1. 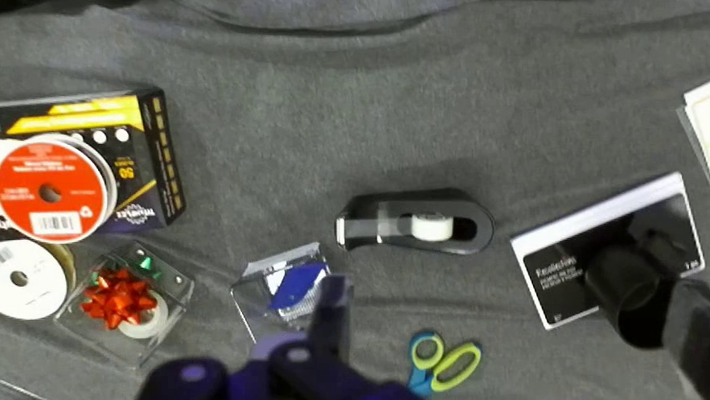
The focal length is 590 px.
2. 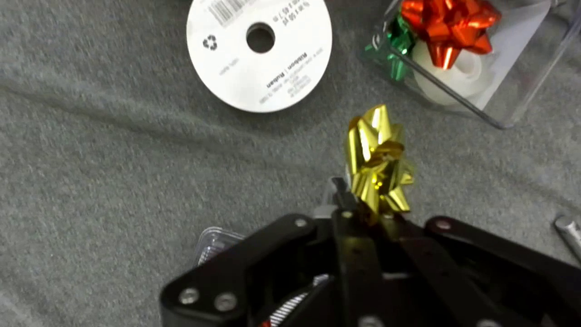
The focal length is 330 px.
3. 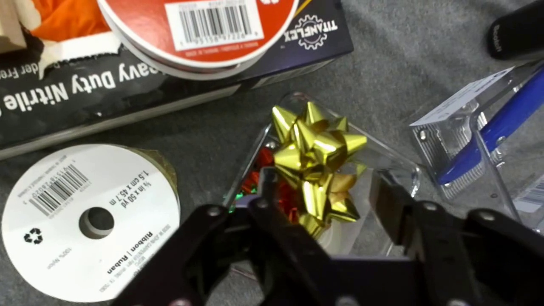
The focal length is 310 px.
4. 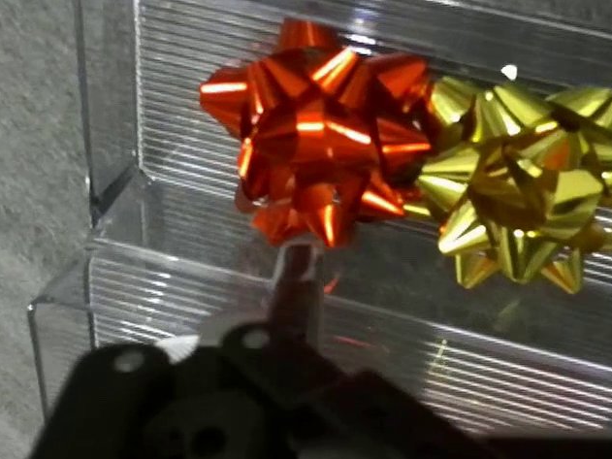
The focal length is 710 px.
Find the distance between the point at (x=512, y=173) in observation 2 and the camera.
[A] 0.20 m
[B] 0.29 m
[B] 0.29 m
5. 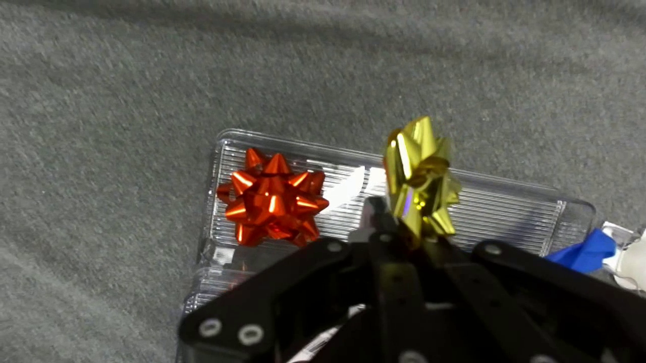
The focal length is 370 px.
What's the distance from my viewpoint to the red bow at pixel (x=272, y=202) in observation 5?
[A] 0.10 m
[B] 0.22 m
[B] 0.22 m
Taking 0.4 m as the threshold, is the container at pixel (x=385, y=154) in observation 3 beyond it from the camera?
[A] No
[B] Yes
[A] No
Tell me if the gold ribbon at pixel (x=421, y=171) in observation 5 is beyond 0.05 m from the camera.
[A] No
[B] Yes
[B] Yes
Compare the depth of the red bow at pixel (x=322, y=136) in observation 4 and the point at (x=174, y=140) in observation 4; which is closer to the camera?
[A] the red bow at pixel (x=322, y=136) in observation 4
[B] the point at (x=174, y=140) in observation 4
[A] the red bow at pixel (x=322, y=136) in observation 4
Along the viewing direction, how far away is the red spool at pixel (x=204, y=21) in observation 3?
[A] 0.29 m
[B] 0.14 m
[B] 0.14 m
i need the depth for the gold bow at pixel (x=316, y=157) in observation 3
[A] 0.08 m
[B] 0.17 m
[B] 0.17 m
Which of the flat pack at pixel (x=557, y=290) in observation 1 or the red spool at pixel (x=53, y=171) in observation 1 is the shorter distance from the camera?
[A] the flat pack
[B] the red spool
[B] the red spool
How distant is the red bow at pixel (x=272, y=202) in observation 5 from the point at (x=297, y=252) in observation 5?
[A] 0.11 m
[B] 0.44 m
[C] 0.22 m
[A] 0.11 m
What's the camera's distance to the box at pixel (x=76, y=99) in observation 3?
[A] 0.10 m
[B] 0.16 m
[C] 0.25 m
[B] 0.16 m
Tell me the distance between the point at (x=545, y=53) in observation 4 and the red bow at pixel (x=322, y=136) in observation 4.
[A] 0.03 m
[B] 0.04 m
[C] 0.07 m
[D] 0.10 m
[C] 0.07 m
